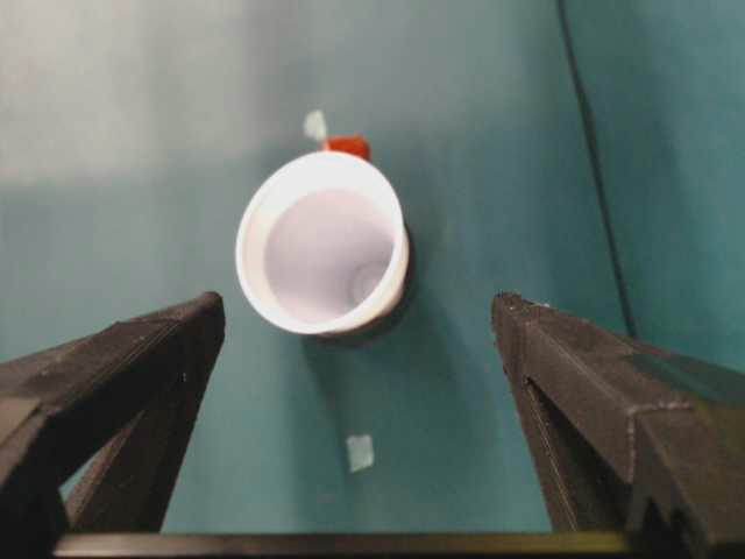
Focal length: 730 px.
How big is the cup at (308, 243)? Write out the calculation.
Physical size ~ 7.6 cm
Edge pixels: (236, 243), (408, 243)
Apparent size = 408 - 236 = 172 px
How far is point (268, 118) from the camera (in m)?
0.426
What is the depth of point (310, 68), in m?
0.433
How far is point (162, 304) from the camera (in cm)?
40.3
